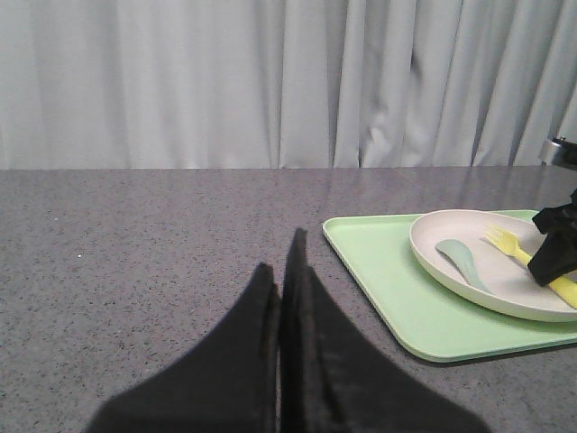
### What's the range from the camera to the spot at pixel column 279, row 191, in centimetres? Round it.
The spot at pixel column 279, row 191 sits about 72 cm away.

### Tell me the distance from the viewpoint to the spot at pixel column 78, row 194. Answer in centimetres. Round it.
Roughly 65 cm from the viewpoint.

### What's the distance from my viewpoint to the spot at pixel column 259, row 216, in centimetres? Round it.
63 cm, roughly.

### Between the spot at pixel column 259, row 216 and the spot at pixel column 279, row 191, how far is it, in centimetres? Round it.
Straight line: 11 cm.

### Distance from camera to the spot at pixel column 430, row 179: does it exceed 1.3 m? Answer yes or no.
No.

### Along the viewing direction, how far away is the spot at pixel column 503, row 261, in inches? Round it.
Its depth is about 22 in.

